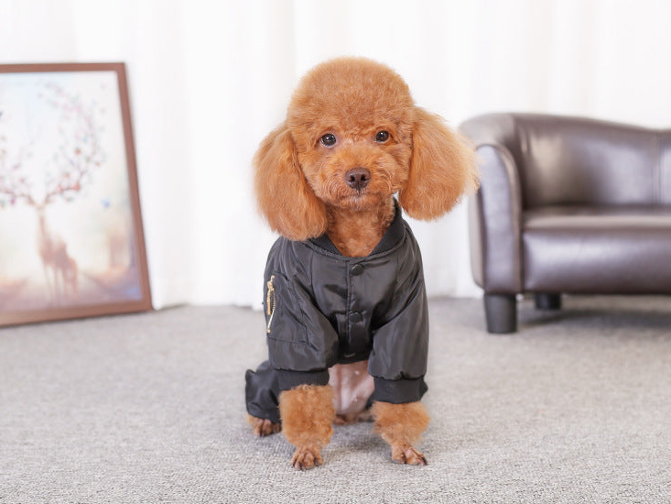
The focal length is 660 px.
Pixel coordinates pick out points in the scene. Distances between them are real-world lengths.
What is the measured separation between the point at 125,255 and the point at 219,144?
22.3 inches

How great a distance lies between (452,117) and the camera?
2712 mm

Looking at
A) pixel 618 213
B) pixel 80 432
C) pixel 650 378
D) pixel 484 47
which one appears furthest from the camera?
pixel 484 47

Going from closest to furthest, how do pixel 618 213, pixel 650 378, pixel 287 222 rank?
pixel 287 222 → pixel 650 378 → pixel 618 213

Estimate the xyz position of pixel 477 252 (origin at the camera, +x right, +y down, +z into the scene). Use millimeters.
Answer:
(473, 2, 2179)

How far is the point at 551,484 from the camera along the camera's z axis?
118cm

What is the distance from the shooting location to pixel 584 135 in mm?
2521

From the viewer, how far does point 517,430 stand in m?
1.42

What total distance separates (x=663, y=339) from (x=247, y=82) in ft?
5.73

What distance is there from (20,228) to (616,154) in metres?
2.26

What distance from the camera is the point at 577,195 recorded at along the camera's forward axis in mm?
2516

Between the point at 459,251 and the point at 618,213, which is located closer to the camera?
the point at 618,213

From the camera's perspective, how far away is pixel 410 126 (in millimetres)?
1197

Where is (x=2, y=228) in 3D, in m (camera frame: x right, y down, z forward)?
(-1.23, -0.09, 2.43)

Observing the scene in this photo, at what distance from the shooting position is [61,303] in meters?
2.49

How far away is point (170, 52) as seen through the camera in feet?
8.36

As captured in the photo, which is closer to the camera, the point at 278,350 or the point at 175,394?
the point at 278,350

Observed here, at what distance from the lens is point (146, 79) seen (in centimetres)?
253

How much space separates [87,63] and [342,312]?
175 centimetres

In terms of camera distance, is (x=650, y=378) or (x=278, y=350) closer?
(x=278, y=350)

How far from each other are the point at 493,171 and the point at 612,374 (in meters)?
0.70

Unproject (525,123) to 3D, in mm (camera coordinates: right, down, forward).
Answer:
(722, -487, 2476)

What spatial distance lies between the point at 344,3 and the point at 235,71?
0.52 m
